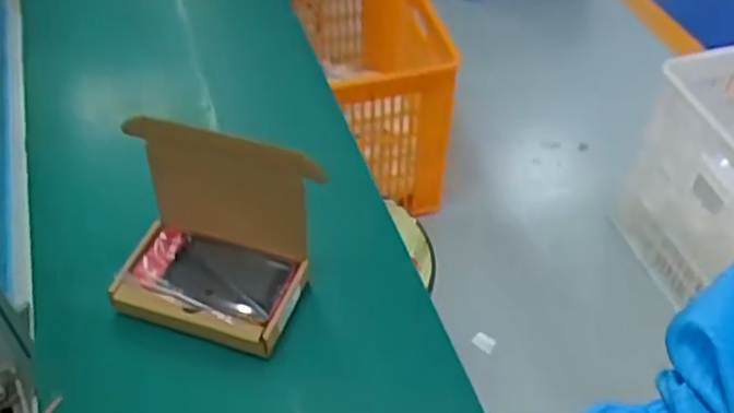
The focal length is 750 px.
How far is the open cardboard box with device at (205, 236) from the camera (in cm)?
55.3
